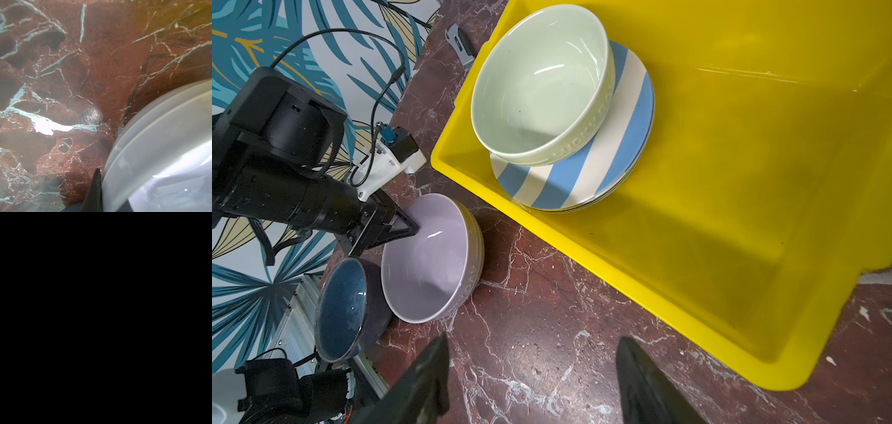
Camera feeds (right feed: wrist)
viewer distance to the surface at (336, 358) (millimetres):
376
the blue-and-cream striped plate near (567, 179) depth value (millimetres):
296
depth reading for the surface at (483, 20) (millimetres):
506
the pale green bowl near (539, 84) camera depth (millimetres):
321
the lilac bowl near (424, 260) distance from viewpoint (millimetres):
402
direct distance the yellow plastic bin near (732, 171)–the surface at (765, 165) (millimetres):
24
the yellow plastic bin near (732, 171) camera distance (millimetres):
268
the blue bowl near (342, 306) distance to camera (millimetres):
430
